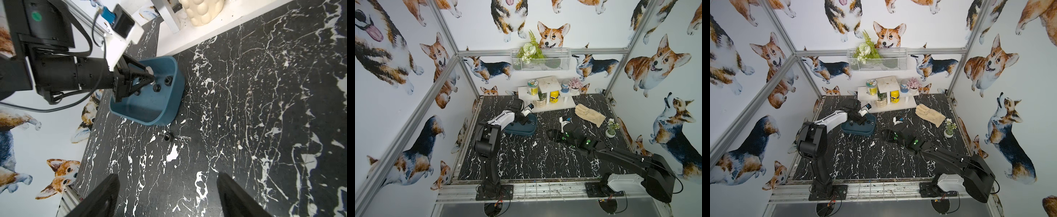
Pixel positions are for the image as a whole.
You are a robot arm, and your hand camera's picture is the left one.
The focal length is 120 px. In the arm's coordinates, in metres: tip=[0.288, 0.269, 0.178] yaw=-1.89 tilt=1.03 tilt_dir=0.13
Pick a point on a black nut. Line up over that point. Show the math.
Black nut: at (167, 136)
Going straight down, the gripper lands at: (222, 173)
Error right in the picture: about -0.115 m
Error up in the picture: about 0.074 m
Picture right, in the arm's axes = (cos(yaw), sin(yaw)) = (cos(-1.89), sin(-1.89)) = (-0.314, -0.949)
Picture up, in the arm's axes = (-sin(yaw), cos(yaw)) = (0.949, -0.314)
Move = error right * picture right + error up * picture up = -0.115 * (-0.314, -0.949) + 0.074 * (0.949, -0.314) = (0.106, 0.086) m
Goal = tip + move = (0.288, 0.269) + (0.106, 0.086) = (0.394, 0.355) m
Length of the move = sqrt(0.106^2 + 0.086^2) = 0.136 m
Lined up to begin with (within 0.02 m)? 0.136 >= 0.02, so no
